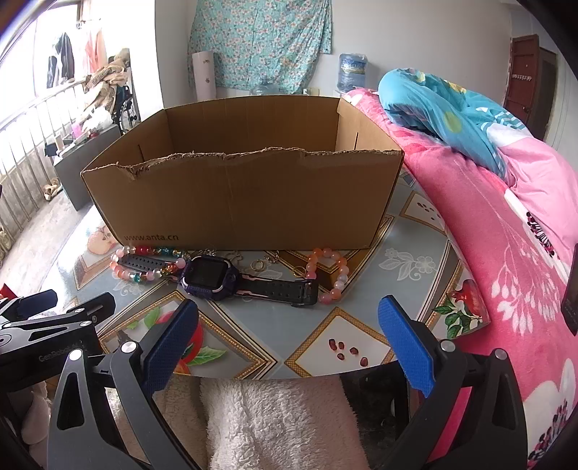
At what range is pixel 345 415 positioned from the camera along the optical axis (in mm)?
138

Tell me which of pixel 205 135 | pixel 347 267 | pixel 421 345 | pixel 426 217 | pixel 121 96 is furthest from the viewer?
pixel 121 96

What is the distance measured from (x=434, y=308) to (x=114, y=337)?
0.992ft

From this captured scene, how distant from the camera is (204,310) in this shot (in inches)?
7.14

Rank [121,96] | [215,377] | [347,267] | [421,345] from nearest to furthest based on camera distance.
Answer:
1. [421,345]
2. [215,377]
3. [347,267]
4. [121,96]

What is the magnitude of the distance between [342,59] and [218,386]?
2.199 m

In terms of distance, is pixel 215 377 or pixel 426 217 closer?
pixel 215 377

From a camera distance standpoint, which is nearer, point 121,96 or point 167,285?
point 167,285

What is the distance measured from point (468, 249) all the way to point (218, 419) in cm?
31.9

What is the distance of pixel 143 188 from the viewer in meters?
0.162

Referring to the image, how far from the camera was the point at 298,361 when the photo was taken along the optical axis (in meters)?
0.154

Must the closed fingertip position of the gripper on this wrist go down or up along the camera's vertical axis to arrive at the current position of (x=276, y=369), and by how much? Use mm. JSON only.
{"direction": "down", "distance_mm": 64}

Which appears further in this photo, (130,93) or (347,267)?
(130,93)

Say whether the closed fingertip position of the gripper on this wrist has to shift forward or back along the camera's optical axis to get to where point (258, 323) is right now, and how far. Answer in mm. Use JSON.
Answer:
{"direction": "forward", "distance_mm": 47}

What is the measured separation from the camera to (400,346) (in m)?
0.080

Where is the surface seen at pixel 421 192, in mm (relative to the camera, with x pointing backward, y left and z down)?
(-280, -199, -68)

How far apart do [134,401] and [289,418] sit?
135 millimetres

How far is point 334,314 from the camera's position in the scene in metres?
0.182

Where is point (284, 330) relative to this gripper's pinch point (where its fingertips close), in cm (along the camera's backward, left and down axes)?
(-4.3, 0.3, 3.9)

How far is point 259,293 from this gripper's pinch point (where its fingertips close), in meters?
0.065

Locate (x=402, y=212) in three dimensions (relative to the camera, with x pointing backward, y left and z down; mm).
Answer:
(-252, -147, -34)

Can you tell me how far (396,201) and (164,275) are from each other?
29.1 centimetres

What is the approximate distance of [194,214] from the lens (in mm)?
188

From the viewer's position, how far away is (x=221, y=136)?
35.4 centimetres

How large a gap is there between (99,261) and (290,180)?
25.9cm

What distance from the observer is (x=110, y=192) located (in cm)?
16.1

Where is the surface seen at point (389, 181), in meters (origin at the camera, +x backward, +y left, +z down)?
(-0.166, -0.085, -0.048)
